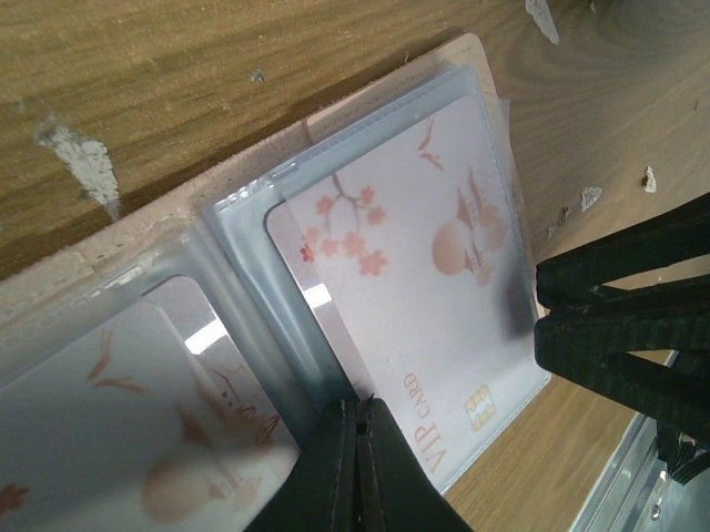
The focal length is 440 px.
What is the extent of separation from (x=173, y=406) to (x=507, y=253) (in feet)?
0.281

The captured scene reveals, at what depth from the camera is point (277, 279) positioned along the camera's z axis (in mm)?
77

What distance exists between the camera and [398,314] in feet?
0.308

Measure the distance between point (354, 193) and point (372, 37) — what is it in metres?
0.037

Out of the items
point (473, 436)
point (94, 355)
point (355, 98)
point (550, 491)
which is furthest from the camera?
point (550, 491)

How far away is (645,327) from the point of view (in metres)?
0.089

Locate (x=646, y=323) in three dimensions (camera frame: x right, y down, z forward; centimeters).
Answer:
(6.0, 1.1, 8.8)

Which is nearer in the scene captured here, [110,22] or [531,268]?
[110,22]

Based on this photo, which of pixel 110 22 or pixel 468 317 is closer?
pixel 110 22

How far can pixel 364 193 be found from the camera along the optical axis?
0.083 m

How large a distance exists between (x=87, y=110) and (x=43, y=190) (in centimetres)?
1.3

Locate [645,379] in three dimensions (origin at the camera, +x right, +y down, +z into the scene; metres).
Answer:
(0.067, 0.025, 0.099)

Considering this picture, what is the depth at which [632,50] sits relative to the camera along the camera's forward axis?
0.179 metres

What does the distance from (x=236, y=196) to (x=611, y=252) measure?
3.71 inches

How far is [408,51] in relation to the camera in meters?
0.100

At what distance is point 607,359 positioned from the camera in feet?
0.331

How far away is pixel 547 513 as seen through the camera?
0.181m

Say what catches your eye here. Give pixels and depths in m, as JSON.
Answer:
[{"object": "white VIP card", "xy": [423, 288], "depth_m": 0.097}]
